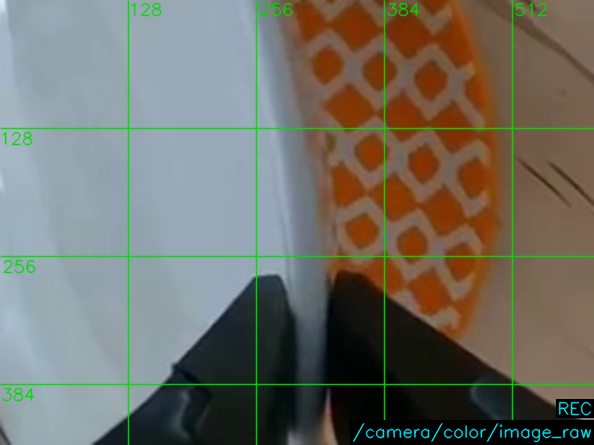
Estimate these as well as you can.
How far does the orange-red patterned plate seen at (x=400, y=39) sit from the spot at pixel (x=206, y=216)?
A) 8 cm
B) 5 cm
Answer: A
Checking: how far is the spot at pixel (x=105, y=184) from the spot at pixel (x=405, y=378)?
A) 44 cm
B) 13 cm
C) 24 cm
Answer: B
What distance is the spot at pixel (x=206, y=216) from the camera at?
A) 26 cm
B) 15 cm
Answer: B
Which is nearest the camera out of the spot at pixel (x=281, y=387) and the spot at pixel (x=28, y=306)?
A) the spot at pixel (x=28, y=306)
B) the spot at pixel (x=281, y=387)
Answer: B
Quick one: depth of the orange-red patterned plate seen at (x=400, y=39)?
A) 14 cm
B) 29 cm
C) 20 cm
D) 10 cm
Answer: C
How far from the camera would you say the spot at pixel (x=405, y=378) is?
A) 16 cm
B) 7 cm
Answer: B
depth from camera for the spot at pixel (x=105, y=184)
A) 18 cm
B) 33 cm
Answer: A
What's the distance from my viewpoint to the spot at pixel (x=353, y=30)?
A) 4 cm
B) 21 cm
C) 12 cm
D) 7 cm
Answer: B
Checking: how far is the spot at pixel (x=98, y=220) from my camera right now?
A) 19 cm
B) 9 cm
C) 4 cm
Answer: A
